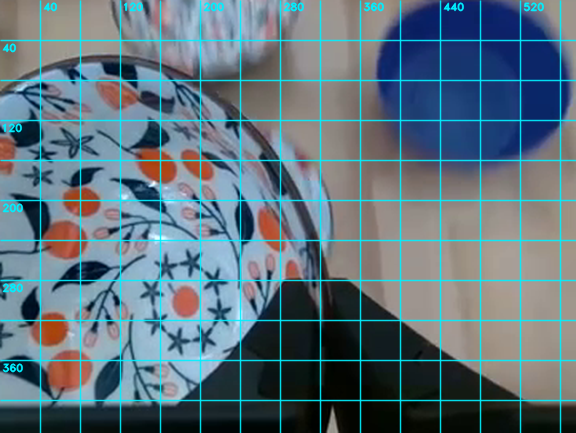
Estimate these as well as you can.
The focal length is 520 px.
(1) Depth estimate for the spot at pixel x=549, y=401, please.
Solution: 12.9 inches
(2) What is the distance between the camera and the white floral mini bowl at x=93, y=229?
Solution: 5.9 inches
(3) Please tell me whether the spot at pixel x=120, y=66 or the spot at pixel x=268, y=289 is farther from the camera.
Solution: The spot at pixel x=268, y=289
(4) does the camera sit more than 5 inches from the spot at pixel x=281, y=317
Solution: No
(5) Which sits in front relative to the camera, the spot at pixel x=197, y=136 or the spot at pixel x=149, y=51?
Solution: The spot at pixel x=197, y=136
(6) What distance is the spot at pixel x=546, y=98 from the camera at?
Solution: 13.6 inches
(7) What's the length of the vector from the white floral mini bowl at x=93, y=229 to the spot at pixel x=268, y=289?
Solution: 2.2 inches
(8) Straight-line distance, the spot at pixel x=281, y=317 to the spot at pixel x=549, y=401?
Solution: 12.2 inches
